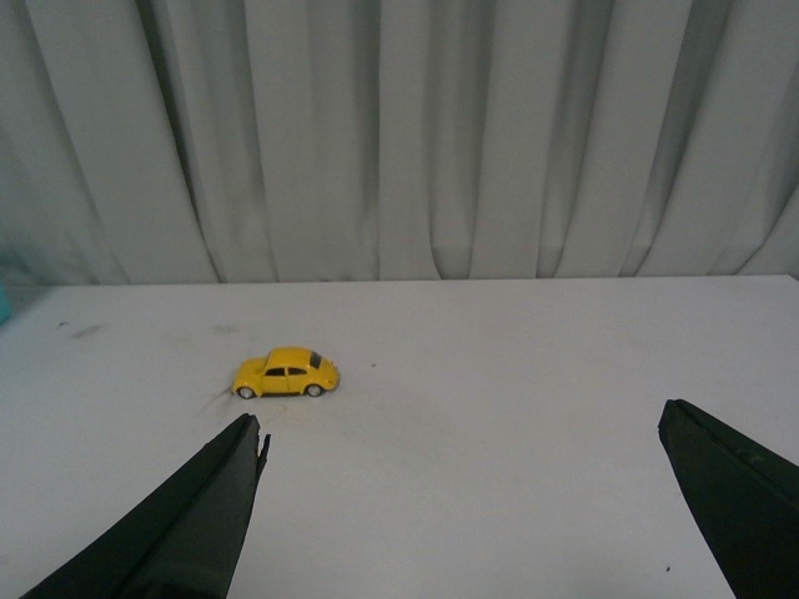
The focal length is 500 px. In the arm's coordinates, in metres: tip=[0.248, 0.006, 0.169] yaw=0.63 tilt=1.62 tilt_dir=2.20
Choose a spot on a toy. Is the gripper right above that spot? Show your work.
Toy: at (292, 371)
Going straight down, the gripper lands: below the picture
Gap right in the picture ≈ -0.113 m
Gap up in the picture ≈ 0.307 m
Picture right, in the arm's axes = (cos(yaw), sin(yaw)) = (cos(0.63), sin(0.63)) = (0.808, 0.589)
Picture up, in the arm's axes = (-sin(yaw), cos(yaw)) = (-0.589, 0.808)
Move = gap right × picture right + gap up × picture up = -0.113 × (0.808, 0.589) + 0.307 × (-0.589, 0.808) = (-0.272, 0.181) m
New position = tip + move = (0.248, 0.006) + (-0.272, 0.181) = (-0.024, 0.187) m
Distance to move = √((-0.272)² + 0.181²) = 0.327 m
Lined up (within 0.02 m)? 0.327 ≥ 0.02, so no
